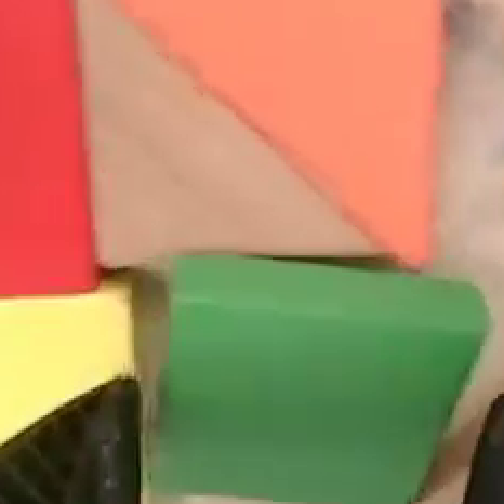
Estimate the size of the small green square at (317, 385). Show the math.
Actual size ~ 3.7 cm
Edges: (165, 370), (457, 399)
Size in pixels = sqrt((457 - 165)**2 + (399 - 370)**2) = 293 px
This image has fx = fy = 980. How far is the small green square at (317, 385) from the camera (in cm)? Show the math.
Depth = focal length * actual size / size in pixels = 980 * 3.7 / 293 = 12.4 cm
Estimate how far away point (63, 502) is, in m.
0.104
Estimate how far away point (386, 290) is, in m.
0.121
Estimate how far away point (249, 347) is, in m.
0.120
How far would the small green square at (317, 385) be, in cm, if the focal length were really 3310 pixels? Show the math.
Depth = focal length * actual size / size in pixels = 3310 * 3.7 / 293 = 41.8 cm
